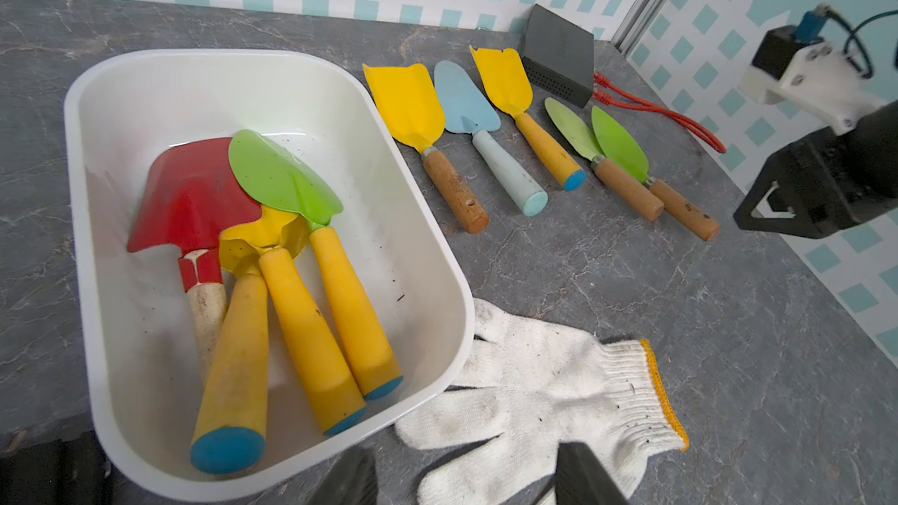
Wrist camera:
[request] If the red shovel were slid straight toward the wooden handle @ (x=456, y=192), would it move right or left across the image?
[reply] right
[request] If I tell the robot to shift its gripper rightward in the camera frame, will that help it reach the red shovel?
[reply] no
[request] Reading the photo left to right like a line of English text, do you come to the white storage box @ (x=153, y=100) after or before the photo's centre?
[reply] before
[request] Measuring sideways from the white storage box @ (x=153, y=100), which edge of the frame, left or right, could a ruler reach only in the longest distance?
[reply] right
